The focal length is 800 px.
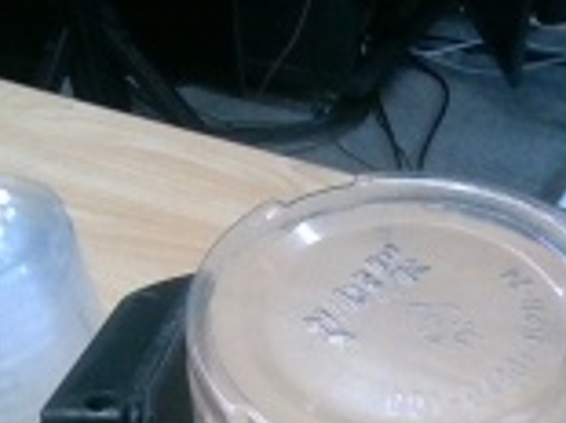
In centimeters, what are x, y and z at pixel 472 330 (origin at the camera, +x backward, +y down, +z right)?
(-8.6, 1.3, 2.1)

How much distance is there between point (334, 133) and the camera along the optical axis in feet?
5.978

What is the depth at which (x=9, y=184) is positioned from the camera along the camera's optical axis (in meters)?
0.193

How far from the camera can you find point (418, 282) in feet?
0.303

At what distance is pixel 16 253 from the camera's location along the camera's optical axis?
0.581ft

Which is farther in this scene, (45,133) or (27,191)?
(45,133)

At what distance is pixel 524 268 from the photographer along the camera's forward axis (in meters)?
0.093

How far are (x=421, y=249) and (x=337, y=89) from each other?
67.96 inches

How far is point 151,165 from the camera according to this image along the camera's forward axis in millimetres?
555

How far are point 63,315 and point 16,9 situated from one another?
176.5 centimetres

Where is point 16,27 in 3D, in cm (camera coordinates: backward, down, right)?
(-181.3, -39.6, -57.9)

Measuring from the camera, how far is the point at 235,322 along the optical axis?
3.50 inches

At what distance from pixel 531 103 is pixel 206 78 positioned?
758mm

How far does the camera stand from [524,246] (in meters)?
0.096

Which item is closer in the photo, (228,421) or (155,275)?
(228,421)

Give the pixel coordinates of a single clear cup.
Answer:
(407,413)
